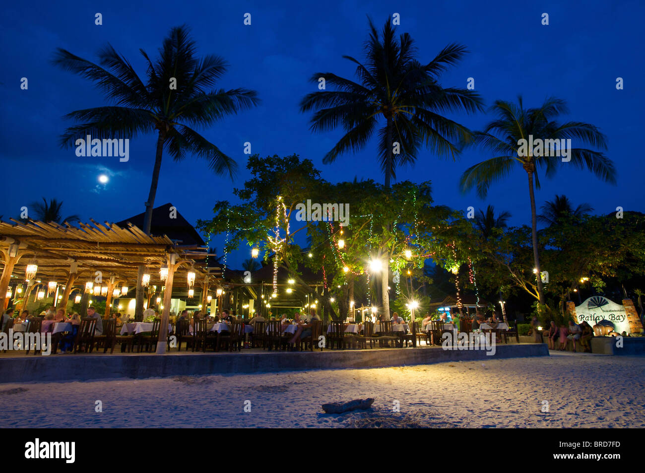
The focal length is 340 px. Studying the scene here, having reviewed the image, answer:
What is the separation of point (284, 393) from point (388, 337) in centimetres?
566

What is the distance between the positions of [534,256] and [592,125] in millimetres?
6753

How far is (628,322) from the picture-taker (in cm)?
1383

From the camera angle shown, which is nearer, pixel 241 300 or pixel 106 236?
pixel 106 236

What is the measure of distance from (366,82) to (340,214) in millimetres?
6059

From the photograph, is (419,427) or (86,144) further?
(86,144)

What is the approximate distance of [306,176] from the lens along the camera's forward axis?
1320 cm

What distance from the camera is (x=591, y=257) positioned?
1714 cm

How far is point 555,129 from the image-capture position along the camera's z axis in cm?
1677

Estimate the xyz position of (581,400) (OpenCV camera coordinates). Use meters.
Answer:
(3.77, 2.38, 5.01)

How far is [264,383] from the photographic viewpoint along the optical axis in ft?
21.1

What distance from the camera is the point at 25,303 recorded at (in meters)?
14.0

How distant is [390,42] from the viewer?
14609 millimetres

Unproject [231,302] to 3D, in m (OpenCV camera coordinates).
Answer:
(-6.83, 4.95, 25.86)

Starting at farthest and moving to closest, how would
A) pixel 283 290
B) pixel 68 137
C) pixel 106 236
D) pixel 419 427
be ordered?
pixel 283 290
pixel 68 137
pixel 106 236
pixel 419 427

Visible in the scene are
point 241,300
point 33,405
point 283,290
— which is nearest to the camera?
point 33,405

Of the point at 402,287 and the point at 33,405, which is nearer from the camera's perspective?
the point at 33,405

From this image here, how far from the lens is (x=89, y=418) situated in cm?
400

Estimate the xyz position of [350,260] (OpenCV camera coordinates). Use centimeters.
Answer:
(103, 89, 1260)

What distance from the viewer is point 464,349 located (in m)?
10.3

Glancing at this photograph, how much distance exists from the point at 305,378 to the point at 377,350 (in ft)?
9.10

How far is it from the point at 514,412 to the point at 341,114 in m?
12.4

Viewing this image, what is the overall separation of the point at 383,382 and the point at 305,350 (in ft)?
12.1
